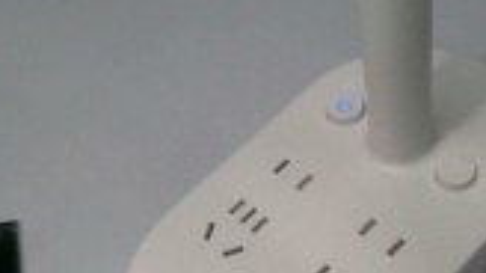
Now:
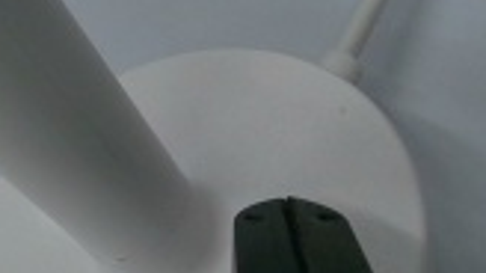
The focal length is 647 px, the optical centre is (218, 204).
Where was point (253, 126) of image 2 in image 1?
[452, 91]
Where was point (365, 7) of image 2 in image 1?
out of view
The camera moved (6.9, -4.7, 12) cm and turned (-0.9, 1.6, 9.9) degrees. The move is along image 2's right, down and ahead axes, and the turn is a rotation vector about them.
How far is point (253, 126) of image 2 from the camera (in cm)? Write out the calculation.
Same point in image 1: (452, 91)
Lens distortion: small
Corrected for the turn = (452, 91) rotated by (0.9, -1.6, -9.9) degrees = (409, 45)
Parallax in x = 409 - 253 = 156 px
Pixels from centre = 409 - 218 = 191 px
Depth = (focal length · move right - pixels from centre · move ahead) / parallax = (647 · 6.9 - 191 · 12) / 156 = (4464.3 - 2292) / 156 = 2172.3 / 156 = 13.9 cm
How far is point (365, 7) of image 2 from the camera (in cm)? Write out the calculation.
Same point in image 1: out of view, so can't triangulate
Depth by eye ≈ 17.2 cm
